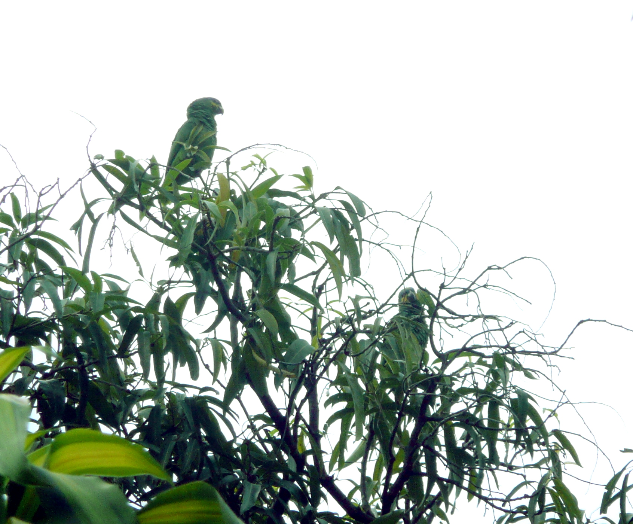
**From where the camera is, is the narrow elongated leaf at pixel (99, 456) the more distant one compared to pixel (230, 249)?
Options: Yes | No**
No

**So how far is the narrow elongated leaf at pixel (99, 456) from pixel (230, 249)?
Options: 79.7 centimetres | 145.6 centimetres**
79.7 centimetres

